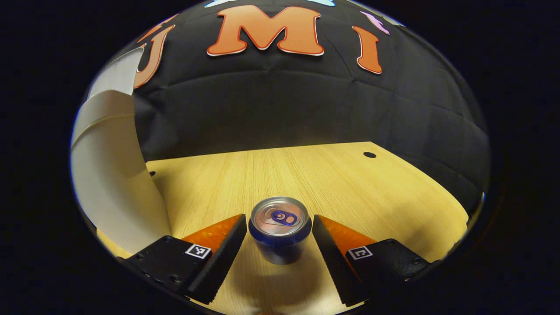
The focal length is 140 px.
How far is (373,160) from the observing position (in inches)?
17.22

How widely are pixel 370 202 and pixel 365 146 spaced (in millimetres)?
392

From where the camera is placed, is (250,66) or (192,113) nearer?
(250,66)

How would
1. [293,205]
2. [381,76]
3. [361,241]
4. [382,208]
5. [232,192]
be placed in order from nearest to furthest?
[361,241], [293,205], [382,208], [232,192], [381,76]

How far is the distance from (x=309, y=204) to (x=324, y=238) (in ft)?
0.574

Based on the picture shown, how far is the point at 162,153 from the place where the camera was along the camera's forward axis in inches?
18.41

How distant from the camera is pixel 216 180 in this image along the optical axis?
1.210 ft

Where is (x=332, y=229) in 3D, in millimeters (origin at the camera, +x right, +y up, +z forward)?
(50, -73, 109)

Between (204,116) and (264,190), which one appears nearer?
(264,190)

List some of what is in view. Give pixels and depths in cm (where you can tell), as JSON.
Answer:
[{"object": "white garbage bin", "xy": [109, 175]}, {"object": "wooden table", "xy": [333, 183], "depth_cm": 33.8}, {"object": "blue pop can", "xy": [280, 229], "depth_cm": 10.4}]

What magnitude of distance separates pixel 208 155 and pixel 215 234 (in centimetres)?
48.8

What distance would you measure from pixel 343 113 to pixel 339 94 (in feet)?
0.311

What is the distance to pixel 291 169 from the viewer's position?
0.412 m

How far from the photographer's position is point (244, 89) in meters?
0.386

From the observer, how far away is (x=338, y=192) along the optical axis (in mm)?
304

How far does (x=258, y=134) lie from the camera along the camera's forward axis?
50.4 cm

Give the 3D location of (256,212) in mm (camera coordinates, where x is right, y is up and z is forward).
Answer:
(-21, -55, 119)

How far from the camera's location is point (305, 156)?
48.4cm
